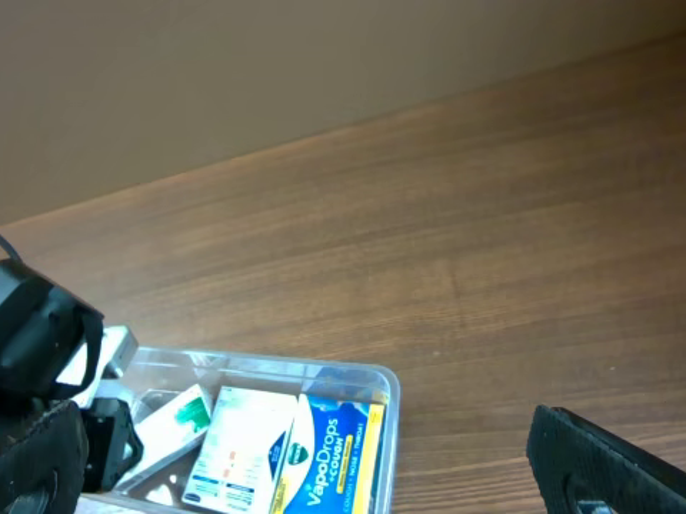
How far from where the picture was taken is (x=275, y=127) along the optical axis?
2.345ft

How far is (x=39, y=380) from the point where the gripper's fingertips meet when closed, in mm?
245

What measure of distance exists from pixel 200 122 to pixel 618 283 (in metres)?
0.580

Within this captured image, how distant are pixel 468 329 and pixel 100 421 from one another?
34.2 centimetres

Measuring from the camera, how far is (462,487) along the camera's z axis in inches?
15.47

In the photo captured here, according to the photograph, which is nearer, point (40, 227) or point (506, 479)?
point (506, 479)

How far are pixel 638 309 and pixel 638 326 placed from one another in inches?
0.75

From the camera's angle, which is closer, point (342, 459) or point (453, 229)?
point (342, 459)

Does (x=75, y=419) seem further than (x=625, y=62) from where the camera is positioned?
No

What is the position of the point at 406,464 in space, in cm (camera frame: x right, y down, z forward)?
(5.6, 18.4, 41.3)

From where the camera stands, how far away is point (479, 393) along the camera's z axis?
1.434ft

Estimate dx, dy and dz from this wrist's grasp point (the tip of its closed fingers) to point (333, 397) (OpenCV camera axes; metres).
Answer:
(-0.004, 0.095, 0.333)

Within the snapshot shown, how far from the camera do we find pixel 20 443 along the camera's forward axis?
7.1 cm

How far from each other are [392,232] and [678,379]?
0.312 metres

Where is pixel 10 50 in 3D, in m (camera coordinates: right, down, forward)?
(-0.427, -0.266, 0.567)

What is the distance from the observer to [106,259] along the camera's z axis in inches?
26.29

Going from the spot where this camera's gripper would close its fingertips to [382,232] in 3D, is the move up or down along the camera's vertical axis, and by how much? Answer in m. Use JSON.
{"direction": "up", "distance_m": 0.066}

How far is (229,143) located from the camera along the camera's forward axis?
2.377 feet

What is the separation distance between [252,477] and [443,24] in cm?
59.2

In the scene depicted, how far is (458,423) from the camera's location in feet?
1.395

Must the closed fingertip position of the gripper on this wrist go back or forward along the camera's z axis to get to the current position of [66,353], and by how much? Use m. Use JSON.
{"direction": "forward", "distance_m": 0.179}

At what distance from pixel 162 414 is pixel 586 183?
21.14 inches

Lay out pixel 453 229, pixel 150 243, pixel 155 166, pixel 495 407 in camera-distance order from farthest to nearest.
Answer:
pixel 155 166 → pixel 150 243 → pixel 453 229 → pixel 495 407

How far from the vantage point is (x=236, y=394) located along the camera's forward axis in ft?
1.457

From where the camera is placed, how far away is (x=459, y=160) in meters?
0.627

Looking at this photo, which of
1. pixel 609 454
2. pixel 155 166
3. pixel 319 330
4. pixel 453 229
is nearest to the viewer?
pixel 609 454

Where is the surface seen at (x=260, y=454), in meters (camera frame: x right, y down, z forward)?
(-0.073, 0.174, 0.405)
